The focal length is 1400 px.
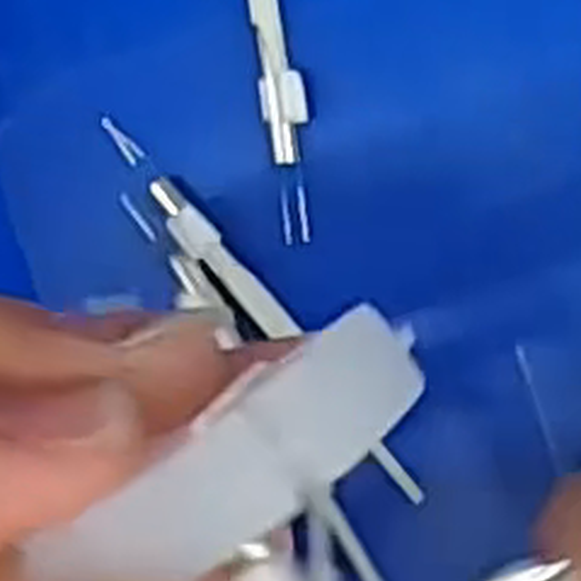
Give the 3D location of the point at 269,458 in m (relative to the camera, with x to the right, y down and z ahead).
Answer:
(-0.002, 0.013, 0.112)

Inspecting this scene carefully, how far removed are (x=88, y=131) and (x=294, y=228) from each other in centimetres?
3.8

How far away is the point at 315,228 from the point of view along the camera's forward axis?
238 millimetres

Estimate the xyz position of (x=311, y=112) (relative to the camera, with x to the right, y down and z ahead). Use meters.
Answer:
(0.004, -0.030, 0.237)

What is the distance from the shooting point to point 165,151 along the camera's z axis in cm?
24.3

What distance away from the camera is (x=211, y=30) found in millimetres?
241

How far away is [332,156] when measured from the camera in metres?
0.24

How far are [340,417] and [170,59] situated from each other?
137 millimetres

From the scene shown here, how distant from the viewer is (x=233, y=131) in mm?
240

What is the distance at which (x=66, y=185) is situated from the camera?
242 mm

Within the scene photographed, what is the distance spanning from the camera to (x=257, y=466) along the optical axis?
0.11 m

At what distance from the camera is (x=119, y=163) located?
242 mm

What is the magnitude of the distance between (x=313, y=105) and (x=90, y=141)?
1.50 inches

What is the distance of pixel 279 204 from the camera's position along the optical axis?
0.24m

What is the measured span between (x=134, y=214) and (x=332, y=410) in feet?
0.43

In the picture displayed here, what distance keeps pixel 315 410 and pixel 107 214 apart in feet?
0.44

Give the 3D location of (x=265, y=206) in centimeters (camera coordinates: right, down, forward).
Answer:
(-0.4, -1.4, 23.9)
